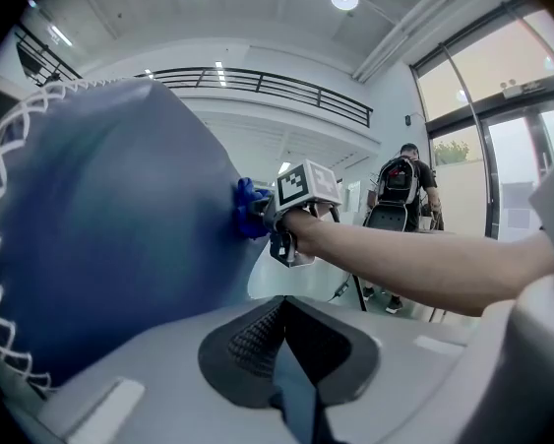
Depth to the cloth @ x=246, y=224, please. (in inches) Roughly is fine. Estimated at 13 inches.
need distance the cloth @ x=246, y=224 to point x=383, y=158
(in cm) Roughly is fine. approx 331 centimetres
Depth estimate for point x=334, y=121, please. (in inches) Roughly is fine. It's about 92 inches away.
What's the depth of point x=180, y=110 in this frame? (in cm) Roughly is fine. Roughly 17 centimetres.
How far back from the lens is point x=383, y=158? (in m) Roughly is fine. I'd estimate 2.43 metres.
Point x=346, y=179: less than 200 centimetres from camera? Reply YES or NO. NO.
